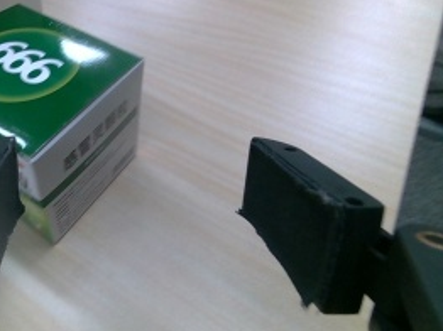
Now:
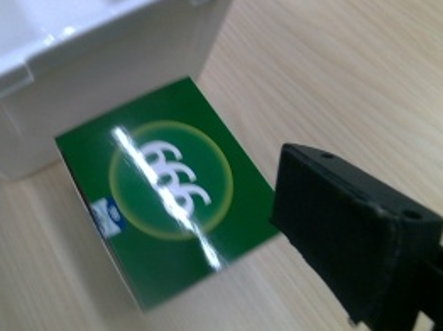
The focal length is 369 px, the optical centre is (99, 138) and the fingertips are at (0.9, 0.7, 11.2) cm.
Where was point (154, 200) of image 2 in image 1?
[11, 77]
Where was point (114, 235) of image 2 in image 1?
out of view
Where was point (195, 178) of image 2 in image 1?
[45, 54]
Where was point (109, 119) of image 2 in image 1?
out of view
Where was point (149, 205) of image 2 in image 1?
[8, 81]
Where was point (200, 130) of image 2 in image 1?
[39, 28]
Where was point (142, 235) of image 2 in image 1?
[8, 104]
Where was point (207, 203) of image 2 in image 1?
[60, 65]
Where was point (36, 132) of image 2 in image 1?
out of view
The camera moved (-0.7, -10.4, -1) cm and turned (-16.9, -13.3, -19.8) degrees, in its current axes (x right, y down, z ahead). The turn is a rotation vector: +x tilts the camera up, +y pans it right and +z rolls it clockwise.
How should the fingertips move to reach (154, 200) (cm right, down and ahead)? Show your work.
In image 1: (11, 77)
Lens distortion: small
With the camera's turn undone = (11, 77) rotated by (16.9, 13.3, 19.8) degrees = (140, -54)
Disparity in y = -54 - 200 = -254 px
Pixels from centre = -54 - 138 = -192 px
Depth = (focal length × move down - pixels from centre × move ahead) / disparity = (369 × (-10.4) - (-192) × (-1)) / (-254) = (-3837.6 - 192) / (-254) = -4029.6 / (-254) = 15.9 cm
Right of the camera = (x - centre x) × depth / focal length = (154 - 99) × 15.9 / 369 = 2.4 cm
Down from the camera = (y - centre y) × depth / focal length = (200 - 138) × 15.9 / 369 = 2.7 cm
Offset = (right, down, depth) - fingertips = (2.4, 2.7, 15.9) - (0.9, 0.7, 11.2) = (1.5, 2.0, 4.7) cm
Would closing now pinch that exact spot? no
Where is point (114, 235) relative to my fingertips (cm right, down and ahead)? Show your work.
In image 1: out of view, so can't triangulate
Estimated depth ≈ 15.4 cm
Right of the camera = (x - centre x) × depth / focal length = (114 - 99) × 15.4 / 369 = 0.6 cm
Down from the camera = (y - centre y) × depth / focal length = (235 - 138) × 15.4 / 369 = 4.0 cm
Offset = (right, down, depth) - fingertips = (0.6, 4.0, 15.4) - (0.9, 0.7, 11.2) = (-0.3, 3.3, 4.2) cm
Would closing now pinch that exact spot? no
